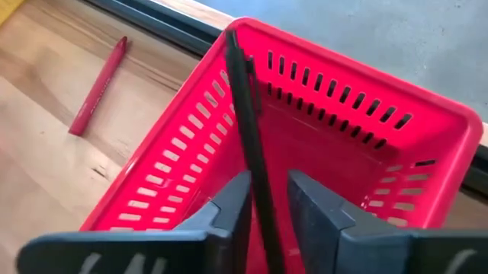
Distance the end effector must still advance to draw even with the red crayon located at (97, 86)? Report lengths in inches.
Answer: 3.9 inches along the approach axis.
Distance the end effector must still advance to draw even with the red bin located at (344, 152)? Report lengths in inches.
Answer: 1.6 inches along the approach axis.
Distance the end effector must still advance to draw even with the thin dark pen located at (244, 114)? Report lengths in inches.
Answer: 0.4 inches along the approach axis.
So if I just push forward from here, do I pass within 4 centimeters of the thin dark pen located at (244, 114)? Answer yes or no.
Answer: yes
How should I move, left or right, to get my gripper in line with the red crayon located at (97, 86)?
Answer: The answer is left.
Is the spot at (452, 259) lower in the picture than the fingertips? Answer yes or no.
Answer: Yes.
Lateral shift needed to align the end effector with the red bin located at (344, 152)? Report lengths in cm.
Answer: Close to 4.7 centimeters right.
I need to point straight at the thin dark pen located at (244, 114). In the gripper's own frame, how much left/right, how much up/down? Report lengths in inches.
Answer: You'd move 0.5 inches left and 1.1 inches up.
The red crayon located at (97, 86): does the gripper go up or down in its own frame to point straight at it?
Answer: It's up in the gripper's frame.
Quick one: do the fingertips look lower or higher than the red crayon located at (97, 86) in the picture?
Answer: The fingertips are lower in the picture.
